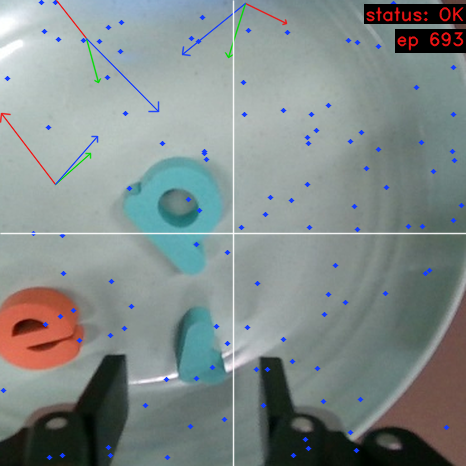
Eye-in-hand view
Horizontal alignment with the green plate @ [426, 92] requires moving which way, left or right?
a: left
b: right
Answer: b
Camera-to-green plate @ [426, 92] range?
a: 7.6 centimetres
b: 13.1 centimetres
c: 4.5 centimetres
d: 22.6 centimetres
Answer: b
